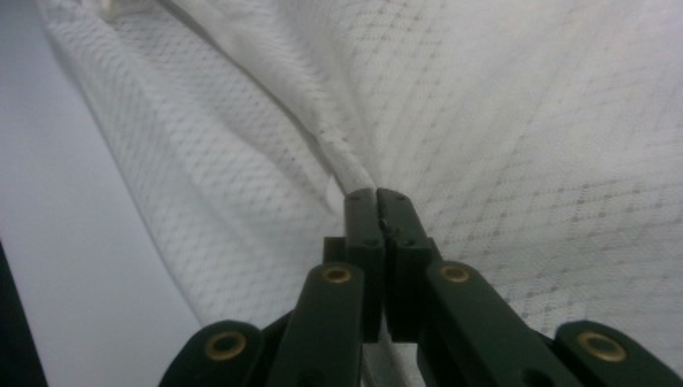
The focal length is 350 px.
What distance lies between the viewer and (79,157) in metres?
0.191

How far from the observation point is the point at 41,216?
177 mm

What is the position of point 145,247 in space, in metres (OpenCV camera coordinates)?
(-0.099, 0.028, 0.177)

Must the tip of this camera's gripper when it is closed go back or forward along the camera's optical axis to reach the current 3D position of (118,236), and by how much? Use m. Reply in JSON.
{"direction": "forward", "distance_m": 0.065}

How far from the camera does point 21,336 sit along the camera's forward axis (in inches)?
6.13

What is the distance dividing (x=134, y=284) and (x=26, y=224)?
0.064 metres

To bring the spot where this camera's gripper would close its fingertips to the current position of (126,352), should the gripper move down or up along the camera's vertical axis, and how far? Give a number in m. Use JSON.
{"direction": "down", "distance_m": 0.066}

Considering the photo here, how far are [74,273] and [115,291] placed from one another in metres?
0.022

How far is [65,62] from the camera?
213 mm

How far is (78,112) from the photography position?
20.1 cm

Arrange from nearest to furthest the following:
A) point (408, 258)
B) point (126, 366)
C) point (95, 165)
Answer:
1. point (408, 258)
2. point (126, 366)
3. point (95, 165)

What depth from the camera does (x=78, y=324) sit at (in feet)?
0.525

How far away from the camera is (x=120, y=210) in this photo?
18.3cm

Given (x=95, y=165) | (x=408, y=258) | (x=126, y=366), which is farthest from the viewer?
(x=95, y=165)

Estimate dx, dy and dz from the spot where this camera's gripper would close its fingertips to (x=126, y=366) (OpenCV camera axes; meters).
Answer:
(-0.105, 0.071, 0.043)

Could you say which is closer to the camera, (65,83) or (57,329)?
(57,329)

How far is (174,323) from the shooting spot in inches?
6.50

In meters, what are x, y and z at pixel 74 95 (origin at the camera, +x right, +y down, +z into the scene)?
(-0.157, -0.057, 0.205)

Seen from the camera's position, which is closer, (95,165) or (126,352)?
(126,352)

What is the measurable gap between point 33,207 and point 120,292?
0.218 ft

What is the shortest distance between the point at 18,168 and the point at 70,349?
101mm

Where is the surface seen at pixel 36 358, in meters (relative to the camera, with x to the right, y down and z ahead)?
(-0.134, 0.073, 0.153)

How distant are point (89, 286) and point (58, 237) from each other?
31 mm

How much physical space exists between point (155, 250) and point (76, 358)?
0.055 meters

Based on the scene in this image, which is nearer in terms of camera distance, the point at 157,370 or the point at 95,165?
the point at 157,370

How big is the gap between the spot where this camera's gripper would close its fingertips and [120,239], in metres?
0.138

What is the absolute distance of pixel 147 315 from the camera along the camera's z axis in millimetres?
165
